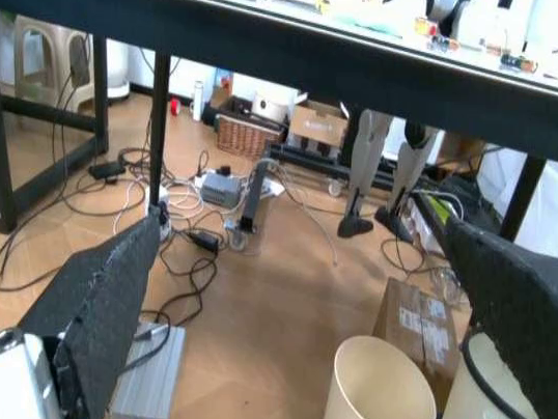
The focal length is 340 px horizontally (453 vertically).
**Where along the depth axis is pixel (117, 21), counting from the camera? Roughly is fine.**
0.3 metres

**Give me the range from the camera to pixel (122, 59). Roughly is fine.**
2.4 metres

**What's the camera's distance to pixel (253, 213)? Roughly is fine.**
1.4 metres

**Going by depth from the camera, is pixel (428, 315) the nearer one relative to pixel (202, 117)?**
yes

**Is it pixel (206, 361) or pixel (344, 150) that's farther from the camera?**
pixel (344, 150)

